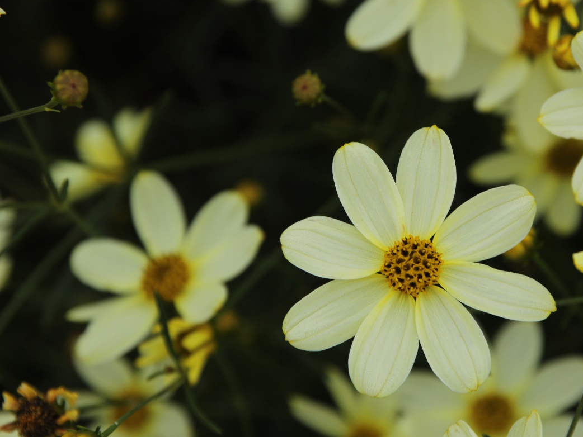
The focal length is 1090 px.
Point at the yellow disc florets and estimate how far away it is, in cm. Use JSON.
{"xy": [412, 265], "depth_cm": 19.0}
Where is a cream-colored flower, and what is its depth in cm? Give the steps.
Location: (411, 267)
Edges: (352, 380), (451, 146)
Span in pixels = √((451 - 352)² + (380 - 146)²) = 254 px
Real span ≈ 4.4 cm
Distance = focal length · real span / span in pixels = 1090 · 4.4 / 254 = 18.9 cm
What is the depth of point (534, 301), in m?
0.180
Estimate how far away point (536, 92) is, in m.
0.233
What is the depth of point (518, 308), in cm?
18.2
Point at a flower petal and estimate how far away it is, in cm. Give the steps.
Location: (497, 291)
Edges: (441, 274), (555, 309)
Span in pixels = √((555 - 441)² + (309 - 274)²) = 119 px
Real span ≈ 2.0 cm
Distance = focal length · real span / span in pixels = 1090 · 2.0 / 119 = 18.3 cm
